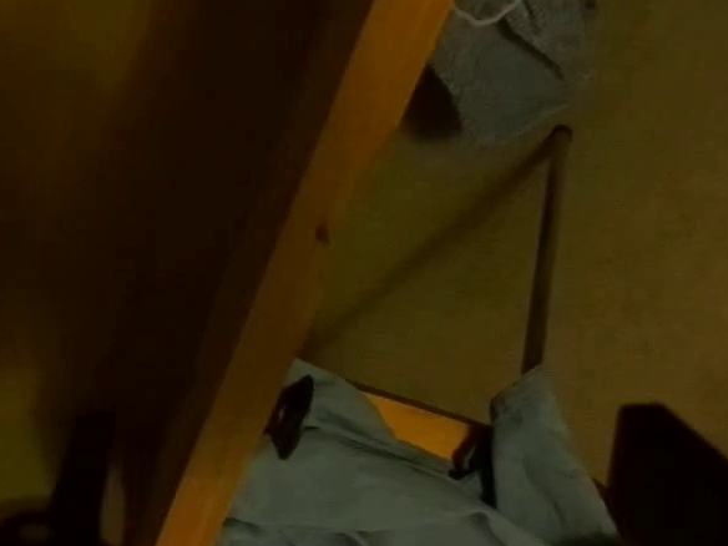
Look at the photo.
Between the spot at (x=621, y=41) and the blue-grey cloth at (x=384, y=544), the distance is 52 cm.
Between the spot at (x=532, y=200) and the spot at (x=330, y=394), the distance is 42 cm.
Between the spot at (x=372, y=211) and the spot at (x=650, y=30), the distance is 28 cm.
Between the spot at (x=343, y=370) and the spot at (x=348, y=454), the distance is 43 cm.
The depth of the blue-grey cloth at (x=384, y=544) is 53 cm.
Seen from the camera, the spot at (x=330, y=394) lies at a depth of 54 cm.
